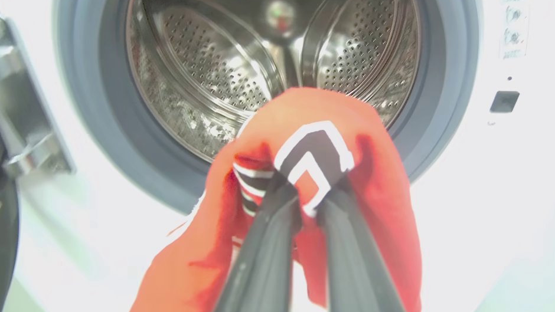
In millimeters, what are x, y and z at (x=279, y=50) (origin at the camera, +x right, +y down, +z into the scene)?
(3, -219, 591)

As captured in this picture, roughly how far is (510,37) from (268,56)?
1.507 feet

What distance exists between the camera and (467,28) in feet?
0.666

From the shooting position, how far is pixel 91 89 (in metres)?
0.246

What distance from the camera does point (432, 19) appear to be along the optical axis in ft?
0.717

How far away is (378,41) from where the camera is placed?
1.917 feet

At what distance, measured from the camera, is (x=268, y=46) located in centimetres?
58.5

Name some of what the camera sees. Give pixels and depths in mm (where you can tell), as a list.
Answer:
- steel drum (270, 44): 584 mm
- red jersey (317, 163)

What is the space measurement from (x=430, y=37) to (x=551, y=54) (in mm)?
100

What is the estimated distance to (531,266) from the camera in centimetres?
61.3

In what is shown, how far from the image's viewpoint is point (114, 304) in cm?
39.9

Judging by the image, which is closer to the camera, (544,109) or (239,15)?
(544,109)

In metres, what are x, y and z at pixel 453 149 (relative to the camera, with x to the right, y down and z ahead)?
(0.176, -0.006, 0.274)

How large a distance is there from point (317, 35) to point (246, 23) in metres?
0.144

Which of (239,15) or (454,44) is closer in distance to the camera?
(454,44)

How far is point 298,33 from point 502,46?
0.420 metres

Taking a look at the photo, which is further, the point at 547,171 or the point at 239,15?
the point at 239,15

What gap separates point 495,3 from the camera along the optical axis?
0.626 feet
